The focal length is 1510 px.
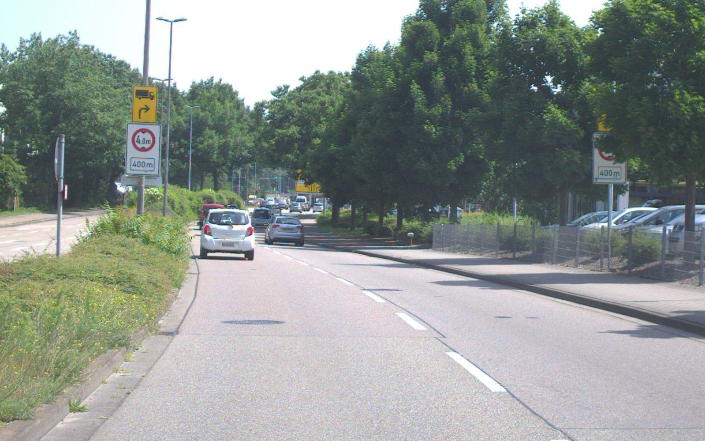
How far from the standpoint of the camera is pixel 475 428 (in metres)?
10.8

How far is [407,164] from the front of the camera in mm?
65606

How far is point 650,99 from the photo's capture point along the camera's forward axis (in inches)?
1321

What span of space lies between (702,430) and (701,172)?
2247cm

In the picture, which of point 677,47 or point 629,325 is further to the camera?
point 677,47

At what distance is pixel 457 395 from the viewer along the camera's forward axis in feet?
41.9

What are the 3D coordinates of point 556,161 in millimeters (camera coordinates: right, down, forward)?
(5964, -1722, 44267)

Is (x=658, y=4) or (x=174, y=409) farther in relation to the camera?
(x=658, y=4)

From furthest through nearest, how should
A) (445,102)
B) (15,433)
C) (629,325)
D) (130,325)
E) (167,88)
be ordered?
(445,102)
(167,88)
(629,325)
(130,325)
(15,433)

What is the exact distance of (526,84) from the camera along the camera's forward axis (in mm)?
44487

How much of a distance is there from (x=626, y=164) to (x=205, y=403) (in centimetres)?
2675

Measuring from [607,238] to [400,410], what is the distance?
29566 millimetres

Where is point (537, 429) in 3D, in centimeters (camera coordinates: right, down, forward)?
(132, 148, 1075)

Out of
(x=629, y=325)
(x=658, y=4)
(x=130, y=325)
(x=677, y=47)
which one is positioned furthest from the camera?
(x=658, y=4)

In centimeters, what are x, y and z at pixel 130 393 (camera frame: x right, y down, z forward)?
(-185, 143, 1259)

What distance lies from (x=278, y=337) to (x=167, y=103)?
1950 cm

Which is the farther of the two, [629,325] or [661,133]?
[661,133]

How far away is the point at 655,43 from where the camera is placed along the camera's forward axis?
32367mm

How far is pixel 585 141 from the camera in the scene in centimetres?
4353

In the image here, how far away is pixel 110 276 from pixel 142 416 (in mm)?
8204

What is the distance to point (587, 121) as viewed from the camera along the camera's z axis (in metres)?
43.0

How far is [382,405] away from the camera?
1198 centimetres

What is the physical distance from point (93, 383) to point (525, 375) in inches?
178
